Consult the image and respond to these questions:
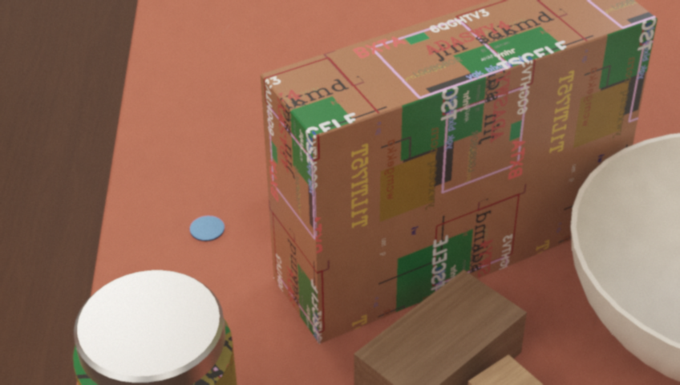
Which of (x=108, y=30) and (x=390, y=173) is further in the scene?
(x=108, y=30)

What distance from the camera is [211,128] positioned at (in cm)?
88.4

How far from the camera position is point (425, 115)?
65.5cm

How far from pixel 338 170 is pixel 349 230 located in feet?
0.155

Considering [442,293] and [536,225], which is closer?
[442,293]

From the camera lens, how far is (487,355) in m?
0.692

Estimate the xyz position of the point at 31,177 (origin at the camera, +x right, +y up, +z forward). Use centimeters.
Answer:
(-56.4, 2.7, 224.4)

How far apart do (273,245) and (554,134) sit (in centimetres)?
18.2

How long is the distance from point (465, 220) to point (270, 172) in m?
0.119

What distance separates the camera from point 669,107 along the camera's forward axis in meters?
0.897

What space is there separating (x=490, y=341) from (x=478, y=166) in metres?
0.100

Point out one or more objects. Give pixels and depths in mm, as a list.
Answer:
- coin (207, 228): 803 mm

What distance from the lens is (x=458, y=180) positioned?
2.301ft

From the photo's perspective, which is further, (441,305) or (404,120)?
(441,305)

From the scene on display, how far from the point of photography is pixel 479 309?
704mm

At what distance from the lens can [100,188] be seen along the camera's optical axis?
222.1cm

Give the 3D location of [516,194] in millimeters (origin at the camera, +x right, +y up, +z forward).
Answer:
(106, -1, 736)

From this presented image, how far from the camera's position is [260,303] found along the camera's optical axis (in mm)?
756
